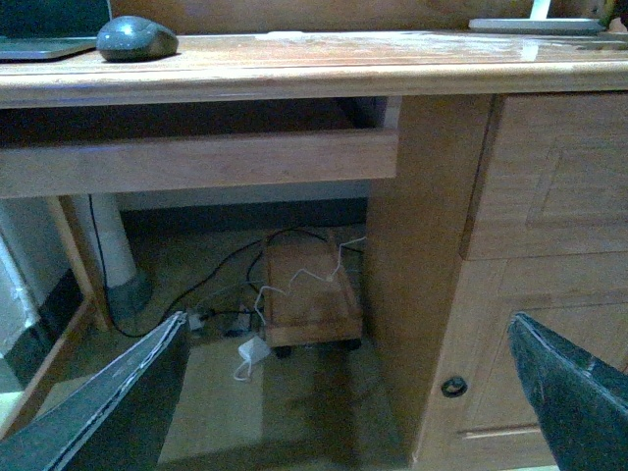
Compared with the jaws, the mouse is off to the left.
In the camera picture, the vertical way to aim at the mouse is up.
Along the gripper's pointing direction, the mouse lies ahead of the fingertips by 34.5 cm.
